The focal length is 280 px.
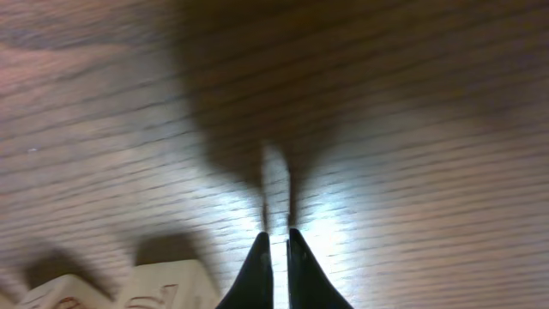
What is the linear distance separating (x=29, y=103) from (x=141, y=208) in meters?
0.05

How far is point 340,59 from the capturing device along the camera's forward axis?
0.07 meters

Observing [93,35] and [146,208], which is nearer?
[93,35]

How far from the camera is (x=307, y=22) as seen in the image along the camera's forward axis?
0.223ft

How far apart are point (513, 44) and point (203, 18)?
77 mm

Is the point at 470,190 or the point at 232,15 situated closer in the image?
the point at 232,15

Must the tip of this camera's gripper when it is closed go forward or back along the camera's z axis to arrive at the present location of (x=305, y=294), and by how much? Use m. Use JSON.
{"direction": "back", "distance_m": 0.036}

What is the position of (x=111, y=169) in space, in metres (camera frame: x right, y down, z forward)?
(-0.053, 0.005, 0.091)

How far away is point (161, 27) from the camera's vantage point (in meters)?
0.07

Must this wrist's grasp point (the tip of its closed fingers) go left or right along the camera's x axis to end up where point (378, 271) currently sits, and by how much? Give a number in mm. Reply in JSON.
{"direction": "right", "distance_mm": 43}

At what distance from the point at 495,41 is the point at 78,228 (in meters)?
0.15

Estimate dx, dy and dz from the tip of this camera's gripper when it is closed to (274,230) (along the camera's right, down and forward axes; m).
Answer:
(0.001, -0.007, 0.007)

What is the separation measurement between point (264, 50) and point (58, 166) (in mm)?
78

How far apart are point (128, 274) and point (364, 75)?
12.1 centimetres

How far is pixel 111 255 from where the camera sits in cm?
11.2

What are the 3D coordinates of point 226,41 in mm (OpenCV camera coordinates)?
(-12, -28, 71)

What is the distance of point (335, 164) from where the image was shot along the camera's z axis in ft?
0.29

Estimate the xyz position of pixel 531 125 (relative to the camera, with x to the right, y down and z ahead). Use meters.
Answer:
(0.075, -0.008, 0.079)

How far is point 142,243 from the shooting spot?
0.11 m

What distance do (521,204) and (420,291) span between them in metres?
0.05

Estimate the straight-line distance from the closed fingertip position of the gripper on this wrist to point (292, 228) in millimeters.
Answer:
12

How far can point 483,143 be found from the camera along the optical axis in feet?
0.27

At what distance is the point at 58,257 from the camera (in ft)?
0.37

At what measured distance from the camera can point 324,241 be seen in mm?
104
